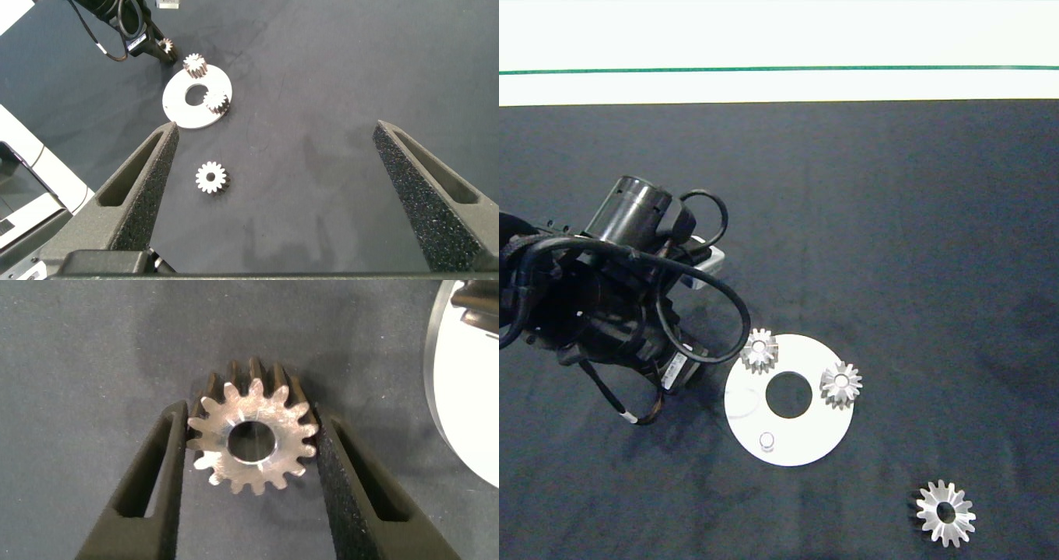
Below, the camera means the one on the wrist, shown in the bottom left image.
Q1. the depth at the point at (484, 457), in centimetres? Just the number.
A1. 14.2

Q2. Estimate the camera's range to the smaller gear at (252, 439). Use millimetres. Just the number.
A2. 126

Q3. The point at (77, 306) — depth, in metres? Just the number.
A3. 0.120

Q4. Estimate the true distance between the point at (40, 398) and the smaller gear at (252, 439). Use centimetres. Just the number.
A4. 8.6

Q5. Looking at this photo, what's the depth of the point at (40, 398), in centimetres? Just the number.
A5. 13.3

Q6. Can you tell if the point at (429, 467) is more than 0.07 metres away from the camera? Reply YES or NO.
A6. YES

